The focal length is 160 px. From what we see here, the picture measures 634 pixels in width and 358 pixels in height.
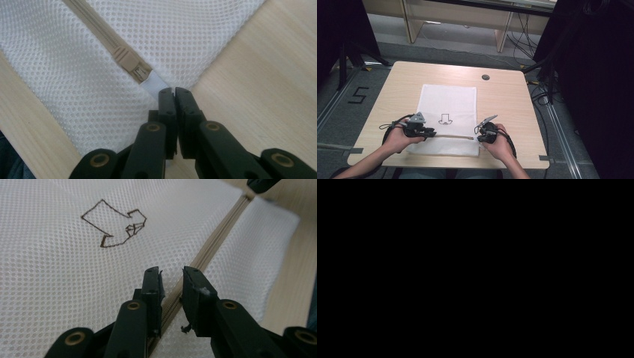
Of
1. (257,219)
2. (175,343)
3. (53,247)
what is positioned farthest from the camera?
(257,219)

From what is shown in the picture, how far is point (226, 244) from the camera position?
0.518ft

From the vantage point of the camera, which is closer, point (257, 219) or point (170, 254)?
point (170, 254)

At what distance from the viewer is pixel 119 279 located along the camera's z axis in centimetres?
13.2

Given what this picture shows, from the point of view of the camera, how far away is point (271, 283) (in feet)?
0.554

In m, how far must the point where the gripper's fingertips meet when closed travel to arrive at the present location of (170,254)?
0.033

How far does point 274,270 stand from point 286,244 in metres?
0.051

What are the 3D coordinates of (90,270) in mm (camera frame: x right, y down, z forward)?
(-58, 1, 137)

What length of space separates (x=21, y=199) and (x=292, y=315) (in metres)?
0.297

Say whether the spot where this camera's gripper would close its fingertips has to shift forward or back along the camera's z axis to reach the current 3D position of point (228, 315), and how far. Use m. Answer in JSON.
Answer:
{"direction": "back", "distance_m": 0.051}

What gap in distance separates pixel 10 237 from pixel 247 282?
0.211 meters

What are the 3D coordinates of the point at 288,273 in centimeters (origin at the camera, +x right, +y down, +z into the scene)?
(14.5, 0.5, 18.0)

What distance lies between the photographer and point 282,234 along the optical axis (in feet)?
0.673

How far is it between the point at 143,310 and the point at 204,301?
0.090ft

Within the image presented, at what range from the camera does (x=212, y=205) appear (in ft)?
0.684

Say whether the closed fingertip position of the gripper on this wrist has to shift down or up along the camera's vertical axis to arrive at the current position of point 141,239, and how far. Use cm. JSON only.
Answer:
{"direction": "up", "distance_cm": 3.8}

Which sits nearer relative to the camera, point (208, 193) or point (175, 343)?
point (175, 343)

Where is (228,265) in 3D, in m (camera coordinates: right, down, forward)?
(0.062, -0.003, 0.143)

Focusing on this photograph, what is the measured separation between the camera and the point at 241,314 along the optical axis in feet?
0.205

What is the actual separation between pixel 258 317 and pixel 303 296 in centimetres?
7.5

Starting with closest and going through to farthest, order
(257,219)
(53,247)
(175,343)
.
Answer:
(175,343), (53,247), (257,219)

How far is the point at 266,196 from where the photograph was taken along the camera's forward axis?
0.794 feet

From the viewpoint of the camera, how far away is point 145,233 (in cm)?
17.2

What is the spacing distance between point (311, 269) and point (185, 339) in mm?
191

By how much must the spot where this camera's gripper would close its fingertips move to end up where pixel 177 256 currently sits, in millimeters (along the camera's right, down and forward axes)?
(6, -17, 23)

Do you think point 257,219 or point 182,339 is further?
point 257,219

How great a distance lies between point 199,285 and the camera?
0.078 m
